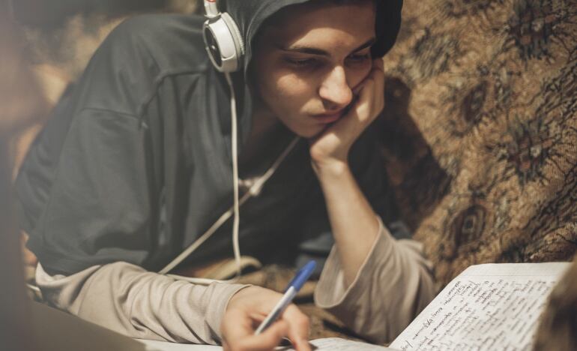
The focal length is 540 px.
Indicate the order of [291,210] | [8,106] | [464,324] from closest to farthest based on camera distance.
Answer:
[8,106]
[464,324]
[291,210]

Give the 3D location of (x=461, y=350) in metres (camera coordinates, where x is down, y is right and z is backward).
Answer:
(0.25, 0.25, -0.77)

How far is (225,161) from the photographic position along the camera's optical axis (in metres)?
0.91

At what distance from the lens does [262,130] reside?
936 mm

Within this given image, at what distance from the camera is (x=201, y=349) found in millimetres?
774

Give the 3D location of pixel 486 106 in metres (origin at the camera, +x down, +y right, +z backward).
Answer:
(-0.13, 0.38, -1.02)

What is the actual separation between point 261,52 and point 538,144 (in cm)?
54

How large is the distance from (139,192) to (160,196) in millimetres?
46

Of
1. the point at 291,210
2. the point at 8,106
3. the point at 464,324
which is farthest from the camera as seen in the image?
the point at 291,210

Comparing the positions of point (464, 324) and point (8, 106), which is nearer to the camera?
point (8, 106)

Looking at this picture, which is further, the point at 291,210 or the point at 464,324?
the point at 291,210

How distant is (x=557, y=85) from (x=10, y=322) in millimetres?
960

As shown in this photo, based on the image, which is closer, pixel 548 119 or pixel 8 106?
pixel 8 106

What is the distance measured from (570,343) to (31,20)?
802mm

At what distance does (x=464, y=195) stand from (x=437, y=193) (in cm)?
5

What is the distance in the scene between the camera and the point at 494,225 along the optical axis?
39.6 inches

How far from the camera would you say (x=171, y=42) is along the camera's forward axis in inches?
32.7

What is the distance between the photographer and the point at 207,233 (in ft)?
2.96

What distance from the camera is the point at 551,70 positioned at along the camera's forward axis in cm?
100

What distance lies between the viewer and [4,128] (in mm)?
647

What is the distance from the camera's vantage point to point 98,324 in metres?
0.76

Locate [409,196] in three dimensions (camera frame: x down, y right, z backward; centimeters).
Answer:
(4, 24, -105)

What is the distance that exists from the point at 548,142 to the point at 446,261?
0.29 metres
